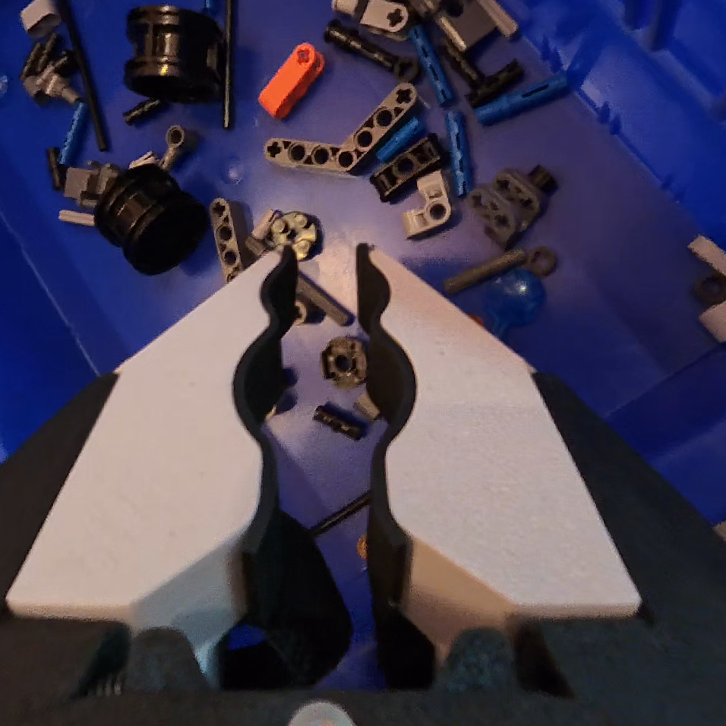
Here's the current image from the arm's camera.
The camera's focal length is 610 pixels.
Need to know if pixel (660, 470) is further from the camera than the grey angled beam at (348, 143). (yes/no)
no
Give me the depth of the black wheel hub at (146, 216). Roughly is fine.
It's about 18 cm away.
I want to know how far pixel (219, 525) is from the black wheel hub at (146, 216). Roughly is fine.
I get 14 cm.
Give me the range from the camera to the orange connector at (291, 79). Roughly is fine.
Looks like 18 cm.
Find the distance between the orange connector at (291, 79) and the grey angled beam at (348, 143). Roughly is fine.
Best guess: 3 cm.
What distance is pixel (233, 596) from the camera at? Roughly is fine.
7 cm, roughly.
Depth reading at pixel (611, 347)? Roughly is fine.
Roughly 17 cm from the viewpoint.
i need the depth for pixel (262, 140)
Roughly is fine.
That's 19 cm.
